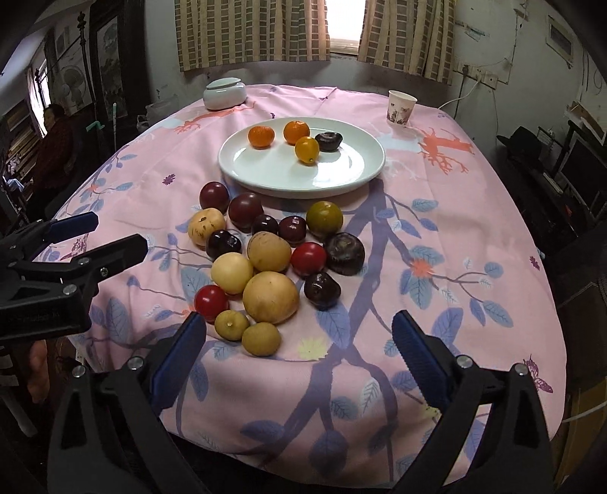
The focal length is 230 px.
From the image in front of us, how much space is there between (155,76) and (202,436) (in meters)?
1.979

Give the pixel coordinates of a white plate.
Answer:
[352,175]

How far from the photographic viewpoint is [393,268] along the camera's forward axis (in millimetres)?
226

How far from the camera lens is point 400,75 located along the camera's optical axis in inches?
34.78

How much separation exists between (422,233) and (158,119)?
4.417 feet

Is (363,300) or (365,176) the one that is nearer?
(363,300)

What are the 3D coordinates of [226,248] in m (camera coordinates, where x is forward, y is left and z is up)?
(0.215, 0.070, 0.000)

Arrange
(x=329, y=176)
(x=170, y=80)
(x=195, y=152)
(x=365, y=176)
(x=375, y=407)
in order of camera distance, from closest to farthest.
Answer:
(x=375, y=407)
(x=365, y=176)
(x=329, y=176)
(x=195, y=152)
(x=170, y=80)

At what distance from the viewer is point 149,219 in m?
0.278

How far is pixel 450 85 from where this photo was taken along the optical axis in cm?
75.4

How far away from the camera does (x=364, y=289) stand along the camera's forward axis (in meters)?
0.214

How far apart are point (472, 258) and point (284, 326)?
0.231 meters

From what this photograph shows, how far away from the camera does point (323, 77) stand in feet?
3.330

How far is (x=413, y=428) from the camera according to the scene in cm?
11.4

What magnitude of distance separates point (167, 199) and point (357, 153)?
315 millimetres

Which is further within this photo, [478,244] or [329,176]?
[329,176]

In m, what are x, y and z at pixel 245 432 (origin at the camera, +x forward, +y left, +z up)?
(0.116, 0.037, -0.122)

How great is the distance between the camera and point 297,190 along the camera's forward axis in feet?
0.837

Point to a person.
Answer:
[53, 144]
